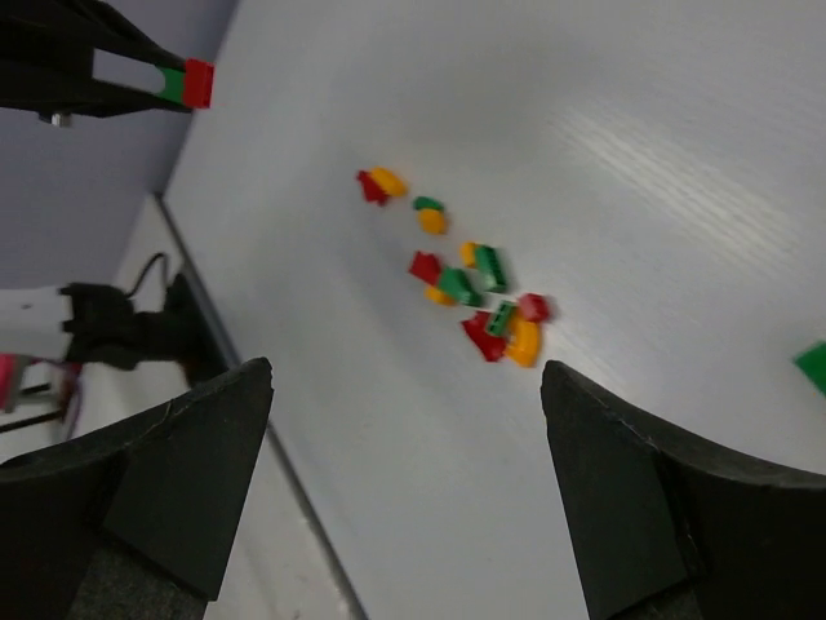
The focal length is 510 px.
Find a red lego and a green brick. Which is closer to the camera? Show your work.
Red lego: at (374, 194), depth ≈ 43.5 cm
Green brick: at (497, 323), depth ≈ 33.0 cm
Comparison: 33.0 < 43.5
Answer: green brick
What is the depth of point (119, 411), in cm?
83.3
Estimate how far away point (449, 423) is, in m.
0.371
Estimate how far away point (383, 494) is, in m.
0.410
